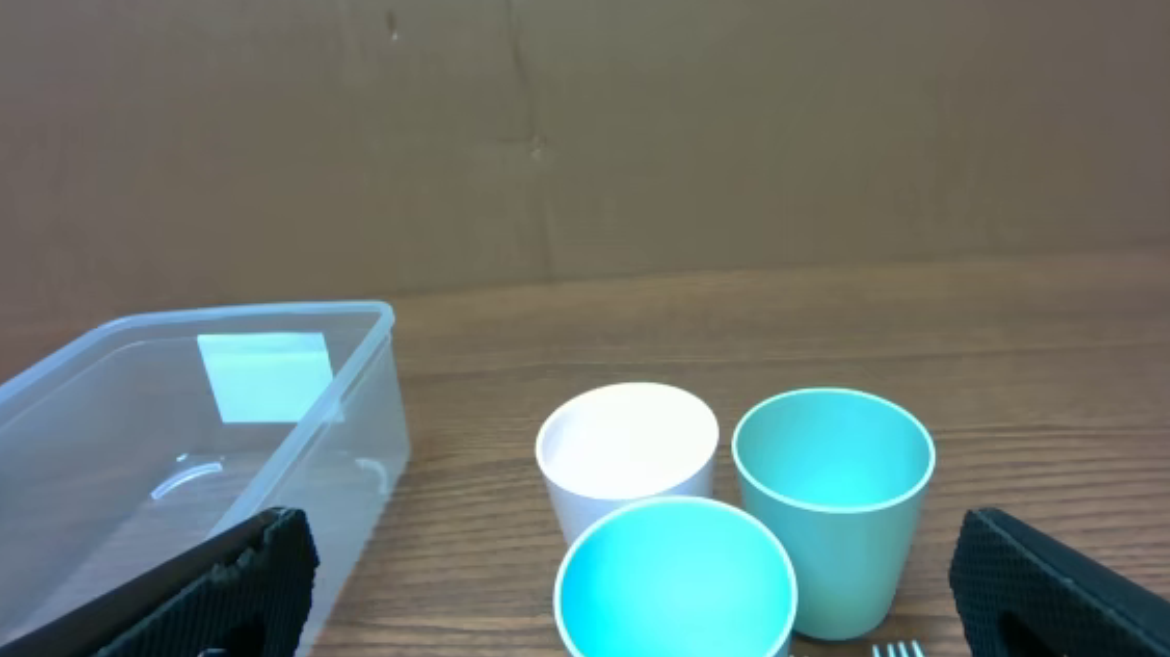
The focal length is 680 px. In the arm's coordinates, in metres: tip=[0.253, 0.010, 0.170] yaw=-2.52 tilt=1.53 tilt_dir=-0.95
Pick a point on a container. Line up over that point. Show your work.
Container: at (202, 416)
Spot straight below the gripper: below the picture
Offset right in the picture ≈ -0.283 m
Offset up in the picture ≈ 0.275 m
Picture right, in the arm's axes = (cos(yaw), sin(yaw)) = (cos(-2.52), sin(-2.52)) = (-0.813, -0.582)
Picture up, in the arm's axes = (-sin(yaw), cos(yaw)) = (0.582, -0.813)
Move = offset right × picture right + offset up × picture up = -0.283 × (-0.813, -0.582) + 0.275 × (0.582, -0.813) = (0.390, -0.059) m
Target = tip + move = (0.253, 0.010) + (0.390, -0.059) = (0.643, -0.049) m
Distance to move = √(0.390² + (-0.059)²) = 0.394 m
Lined up before moving (within 0.02 m)? 0.394 ≥ 0.02, so no
